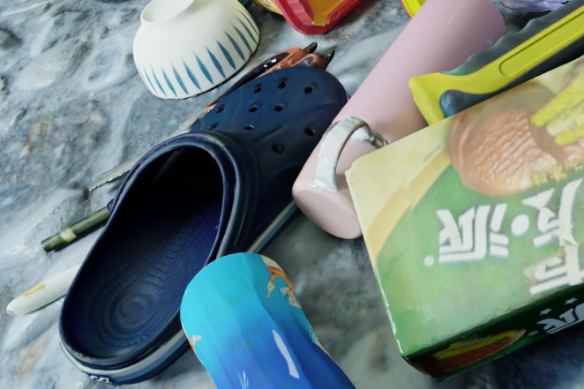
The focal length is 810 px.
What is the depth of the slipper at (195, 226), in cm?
53.0
